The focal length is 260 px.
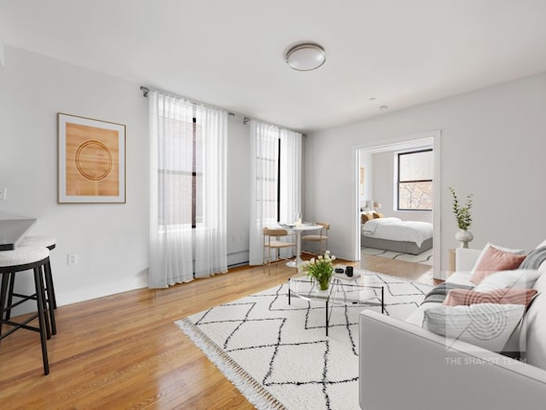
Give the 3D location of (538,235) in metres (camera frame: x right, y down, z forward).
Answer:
(3.20, 0.37, 3.03)

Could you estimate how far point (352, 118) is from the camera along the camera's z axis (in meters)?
4.68

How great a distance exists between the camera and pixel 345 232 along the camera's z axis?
5114 millimetres

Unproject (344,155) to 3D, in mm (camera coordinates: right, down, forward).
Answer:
(1424, -985, 5048)

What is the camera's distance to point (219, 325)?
95.4 inches

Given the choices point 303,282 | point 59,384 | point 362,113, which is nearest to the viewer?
point 59,384

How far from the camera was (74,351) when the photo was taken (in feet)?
6.77

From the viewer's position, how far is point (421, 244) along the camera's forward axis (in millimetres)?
5498

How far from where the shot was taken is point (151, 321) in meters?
2.56

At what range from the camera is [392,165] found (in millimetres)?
8121

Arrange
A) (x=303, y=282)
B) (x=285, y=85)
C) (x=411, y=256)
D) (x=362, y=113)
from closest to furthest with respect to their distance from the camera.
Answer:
(x=303, y=282)
(x=285, y=85)
(x=362, y=113)
(x=411, y=256)

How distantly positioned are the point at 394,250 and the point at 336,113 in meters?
3.38

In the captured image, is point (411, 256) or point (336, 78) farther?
point (411, 256)

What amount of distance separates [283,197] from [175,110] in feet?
8.30

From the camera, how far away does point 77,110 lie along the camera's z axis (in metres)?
2.99

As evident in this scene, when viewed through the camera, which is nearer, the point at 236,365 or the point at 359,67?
the point at 236,365

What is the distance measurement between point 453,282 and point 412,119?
2826 millimetres

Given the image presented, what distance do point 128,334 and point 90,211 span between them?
5.23 ft

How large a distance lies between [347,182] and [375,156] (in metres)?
4.14

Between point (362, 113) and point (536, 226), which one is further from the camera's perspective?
point (362, 113)

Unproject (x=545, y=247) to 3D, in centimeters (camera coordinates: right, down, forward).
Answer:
(180, 28, 166)

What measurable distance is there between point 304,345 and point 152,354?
1.20 m

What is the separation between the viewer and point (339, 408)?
1450 millimetres
